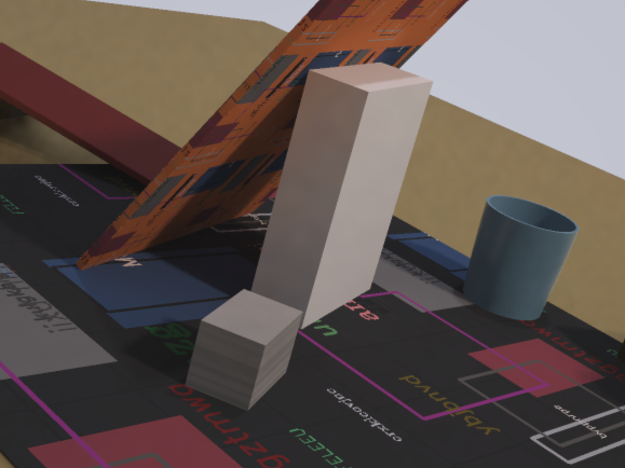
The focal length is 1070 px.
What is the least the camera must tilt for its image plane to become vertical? Roughly 18°
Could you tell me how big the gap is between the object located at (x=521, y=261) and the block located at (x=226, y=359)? Roughly 17.5 centimetres
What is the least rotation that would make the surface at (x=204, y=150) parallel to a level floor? Roughly 60°
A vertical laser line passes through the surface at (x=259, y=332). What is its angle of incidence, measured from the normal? Roughly 0°
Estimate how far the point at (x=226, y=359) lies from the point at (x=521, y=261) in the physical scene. Roughly 22.6 centimetres
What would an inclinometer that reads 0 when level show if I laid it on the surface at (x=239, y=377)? Roughly 90°
